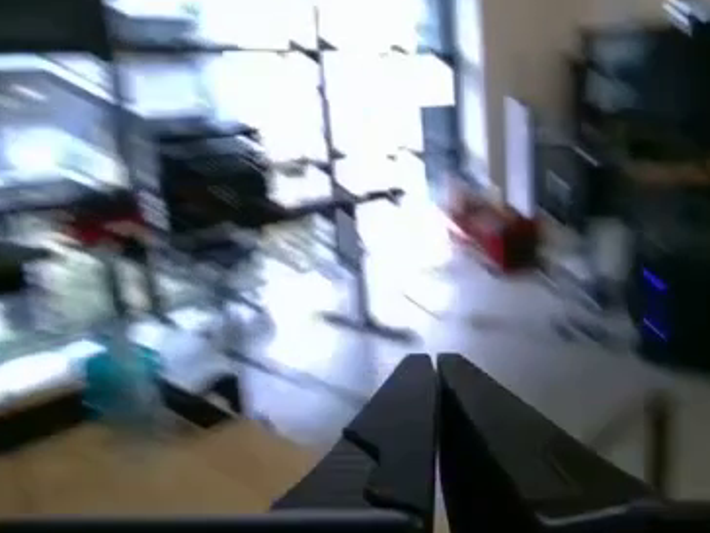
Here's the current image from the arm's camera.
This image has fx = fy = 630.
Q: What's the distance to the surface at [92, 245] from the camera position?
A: 244.7 cm.
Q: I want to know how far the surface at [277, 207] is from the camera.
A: 279.9 cm.
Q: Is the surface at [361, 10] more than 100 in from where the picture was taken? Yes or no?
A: Yes.
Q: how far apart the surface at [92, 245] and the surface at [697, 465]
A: 227.1 cm.
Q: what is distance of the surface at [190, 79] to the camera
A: 381.8 cm.
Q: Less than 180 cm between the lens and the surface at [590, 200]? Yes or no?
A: No.
